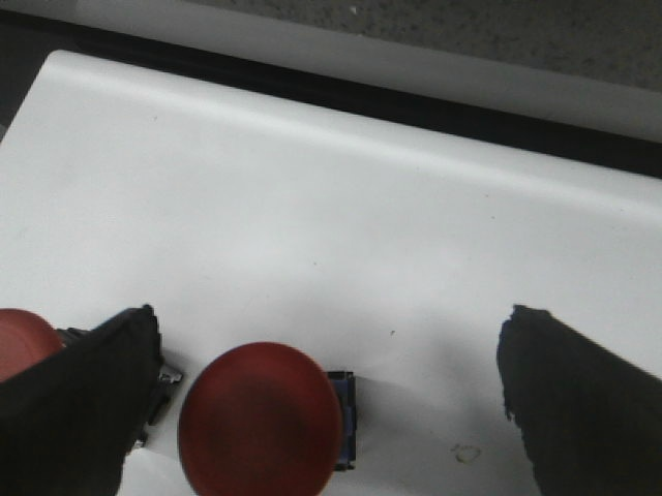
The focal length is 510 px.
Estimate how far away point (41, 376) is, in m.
0.073
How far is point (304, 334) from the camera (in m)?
0.194
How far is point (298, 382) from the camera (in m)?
0.117
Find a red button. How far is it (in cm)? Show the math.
Position in the image: (261, 423)
Opposite edges: (180, 419), (340, 419)
Size in pixels = 340 - 180 = 160 px
True size ≈ 3.7 cm
Distance = focal length × true size / size in pixels = 510 × 3.7 / 160 = 11.8 cm
